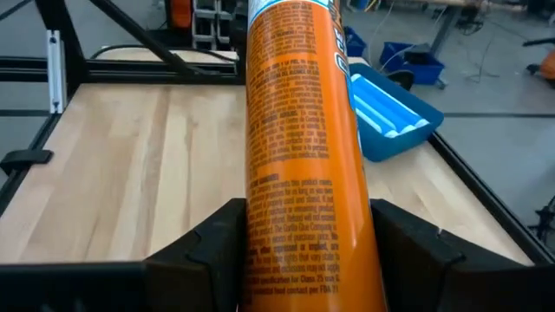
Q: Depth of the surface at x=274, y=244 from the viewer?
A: 7.6 cm
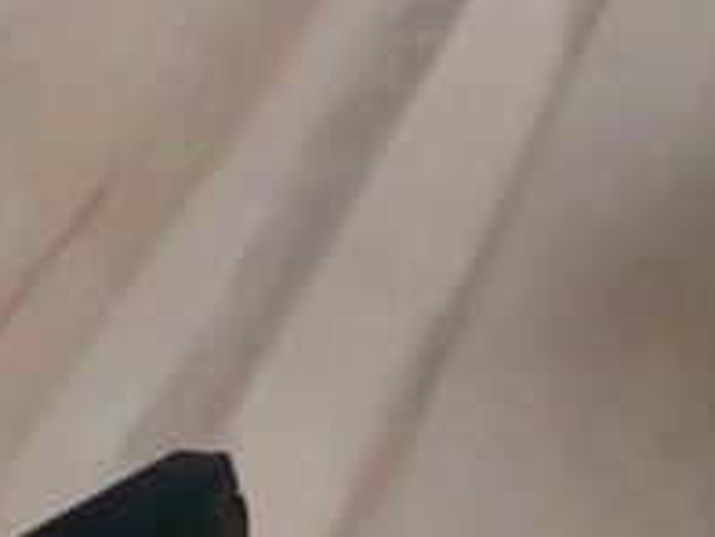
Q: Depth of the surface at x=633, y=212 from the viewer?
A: 37.6 cm
